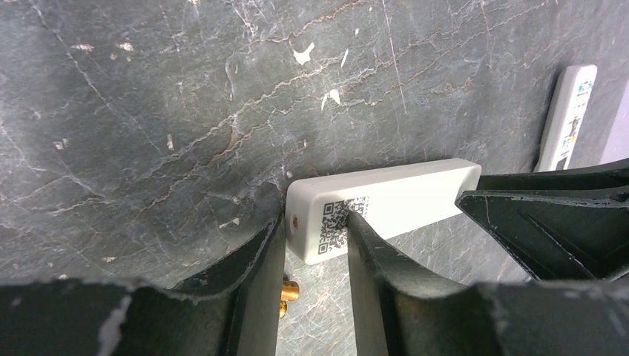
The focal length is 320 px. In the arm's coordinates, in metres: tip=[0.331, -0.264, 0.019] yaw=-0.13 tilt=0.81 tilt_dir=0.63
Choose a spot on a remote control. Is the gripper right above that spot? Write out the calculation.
Remote control: pixel (575, 83)
Spot straight below the gripper: (315, 218)
Gap right in the image: about 0.290 m
Gap up in the image: about 0.048 m
Image right, in the arm's axes = (cos(yaw), sin(yaw)) = (cos(-0.13), sin(-0.13)) = (0.992, -0.130)
Image up, in the arm's axes = (-sin(yaw), cos(yaw)) = (0.130, 0.992)
Move = gap right * image right + gap up * image up = 0.290 * (0.992, -0.130) + 0.048 * (0.130, 0.992) = (0.294, 0.010) m
Goal = tip + move = (0.331, -0.264) + (0.294, 0.010) = (0.625, -0.254) m
Length of the move = sqrt(0.294^2 + 0.010^2) = 0.294 m
Lined up (within 0.02 m)? 0.294 >= 0.02, so no
